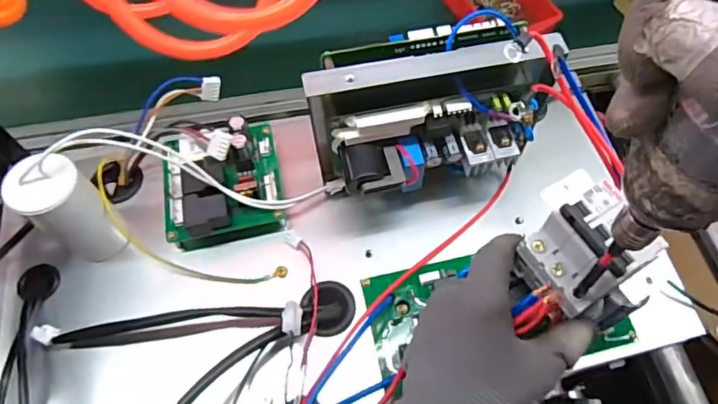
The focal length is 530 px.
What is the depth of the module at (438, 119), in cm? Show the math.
Opposite edges: (313, 136), (550, 76)
Actual size ~ 18.1 cm
Size in the image = sqrt((550 - 313)**2 + (136 - 76)**2) = 244 px
Depth = focal length * actual size / size in the image = 530 * 18.1 / 244 = 39.3 cm
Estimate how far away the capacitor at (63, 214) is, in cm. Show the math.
Opposite edges: (11, 168), (126, 248)
Actual size ~ 10.0 cm
Size in the image = sqrt((126 - 11)**2 + (248 - 168)**2) = 140 px
Depth = focal length * actual size / size in the image = 530 * 10.0 / 140 = 37.9 cm
